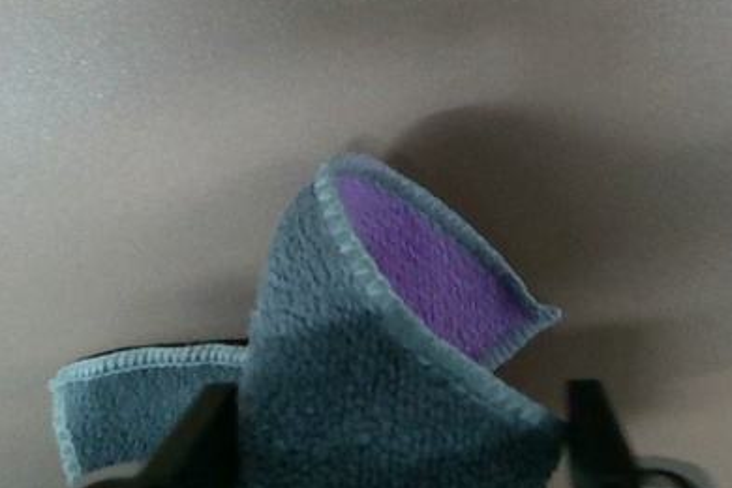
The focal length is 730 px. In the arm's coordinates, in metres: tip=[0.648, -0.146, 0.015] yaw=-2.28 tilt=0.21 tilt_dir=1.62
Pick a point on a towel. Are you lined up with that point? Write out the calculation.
Towel: at (385, 372)
Where the gripper would land: (405, 404)
Offset right in the picture: about 0.004 m
Offset up in the picture: about 0.028 m
Picture right, in the arm's axes = (cos(yaw), sin(yaw)) = (cos(-2.28), sin(-2.28)) = (-0.651, -0.759)
Picture up, in the arm's axes = (-sin(yaw), cos(yaw)) = (0.759, -0.651)
Move = offset right * picture right + offset up * picture up = 0.004 * (-0.651, -0.759) + 0.028 * (0.759, -0.651) = (0.019, -0.021) m
Goal = tip + move = (0.648, -0.146) + (0.019, -0.021) = (0.667, -0.167) m
Distance to move = sqrt(0.019^2 + (-0.021)^2) = 0.028 m
Lined up (within 0.02 m)? 0.028 >= 0.02, so no
